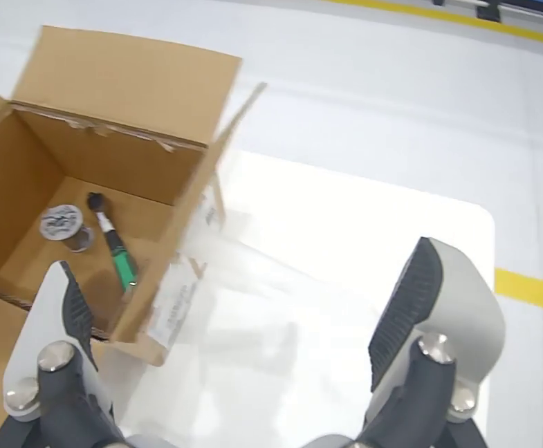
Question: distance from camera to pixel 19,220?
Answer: Along the camera's viewing axis, pixel 19,220 is 48.7 centimeters out.

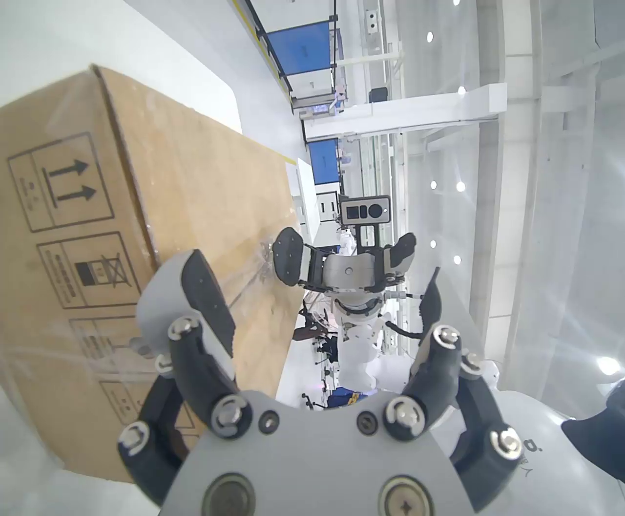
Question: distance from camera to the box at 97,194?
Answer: Along the camera's viewing axis, the box at 97,194 is 8.5 centimeters out.

